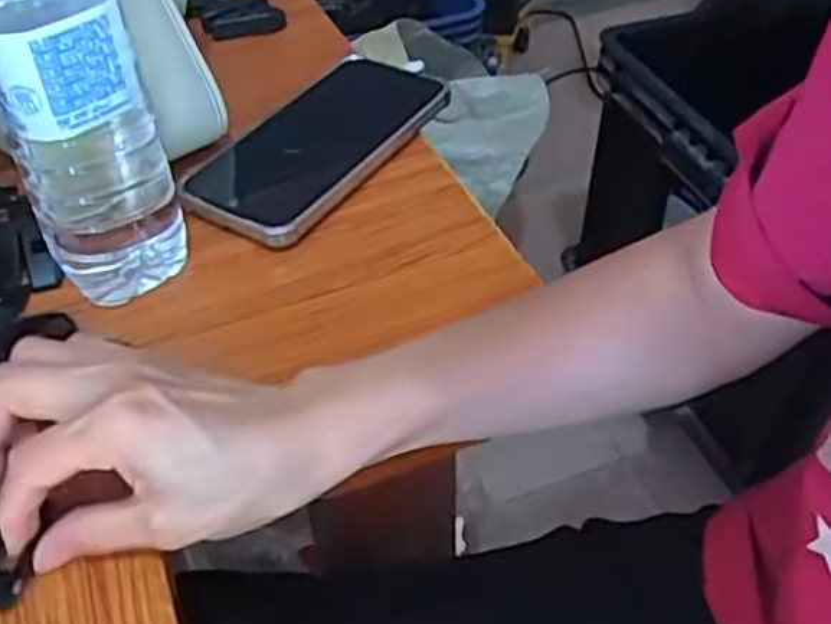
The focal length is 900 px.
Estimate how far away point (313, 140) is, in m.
0.521
